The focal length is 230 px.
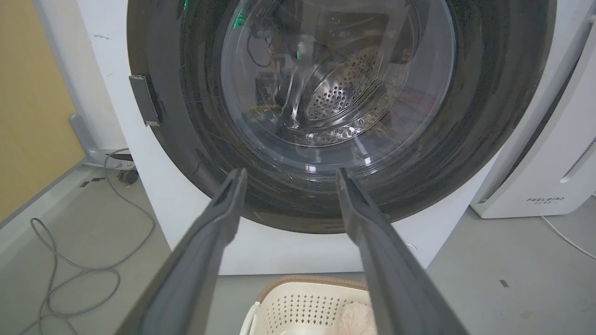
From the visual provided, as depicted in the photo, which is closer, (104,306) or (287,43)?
(287,43)

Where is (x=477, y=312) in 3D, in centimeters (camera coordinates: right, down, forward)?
(43.3, 36.1, 51.2)

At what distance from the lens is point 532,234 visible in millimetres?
698

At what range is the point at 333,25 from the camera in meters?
0.298

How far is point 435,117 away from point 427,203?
0.138m

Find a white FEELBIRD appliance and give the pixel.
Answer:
(549, 186)

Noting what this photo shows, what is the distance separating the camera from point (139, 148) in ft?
1.132

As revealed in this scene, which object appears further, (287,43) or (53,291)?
(53,291)

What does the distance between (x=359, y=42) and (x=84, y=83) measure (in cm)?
97.3

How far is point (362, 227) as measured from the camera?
0.072 metres

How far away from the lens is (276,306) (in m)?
0.438

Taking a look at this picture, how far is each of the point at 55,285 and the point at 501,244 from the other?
1.256 m

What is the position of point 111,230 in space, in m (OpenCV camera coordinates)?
(-0.572, 0.216, 0.693)

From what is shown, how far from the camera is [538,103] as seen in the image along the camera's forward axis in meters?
0.548

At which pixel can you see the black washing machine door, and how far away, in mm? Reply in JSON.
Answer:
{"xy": [489, 117], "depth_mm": 292}

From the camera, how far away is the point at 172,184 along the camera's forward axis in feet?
1.274

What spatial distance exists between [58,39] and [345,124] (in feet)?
3.215

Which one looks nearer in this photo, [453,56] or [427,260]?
[453,56]

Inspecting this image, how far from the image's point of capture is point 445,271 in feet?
1.967
